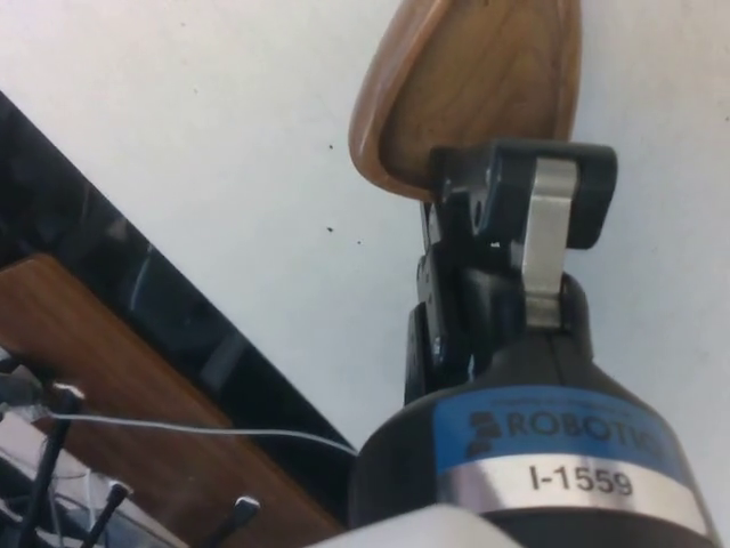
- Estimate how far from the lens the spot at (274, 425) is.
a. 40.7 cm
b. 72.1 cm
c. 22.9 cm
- b. 72.1 cm
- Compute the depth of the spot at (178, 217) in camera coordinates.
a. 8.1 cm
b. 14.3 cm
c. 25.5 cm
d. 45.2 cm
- d. 45.2 cm
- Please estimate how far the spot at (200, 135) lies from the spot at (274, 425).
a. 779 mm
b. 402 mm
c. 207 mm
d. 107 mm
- b. 402 mm
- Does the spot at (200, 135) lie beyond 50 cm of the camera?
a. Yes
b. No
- b. No
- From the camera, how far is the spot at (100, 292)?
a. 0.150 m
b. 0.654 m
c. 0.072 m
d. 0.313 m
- b. 0.654 m
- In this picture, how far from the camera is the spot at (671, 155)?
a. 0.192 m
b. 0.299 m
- b. 0.299 m
